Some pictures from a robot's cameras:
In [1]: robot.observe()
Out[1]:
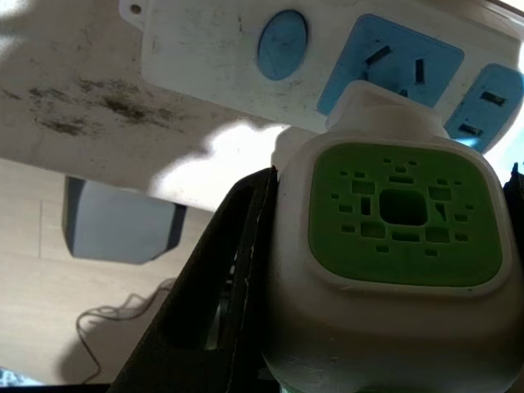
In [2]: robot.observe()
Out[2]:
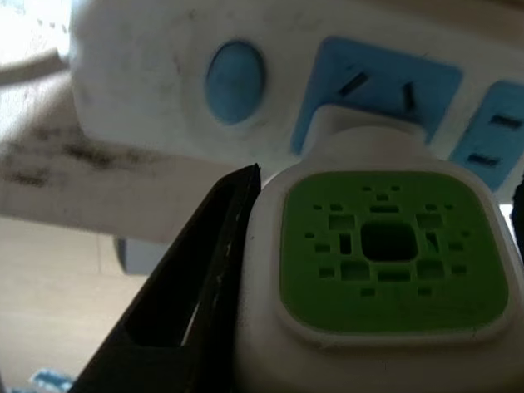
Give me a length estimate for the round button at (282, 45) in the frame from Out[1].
It's about 21 millimetres long.

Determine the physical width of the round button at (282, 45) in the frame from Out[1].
13 millimetres wide.

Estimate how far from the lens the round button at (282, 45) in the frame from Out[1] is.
The round button at (282, 45) in the frame from Out[1] sits about 156 millimetres away.

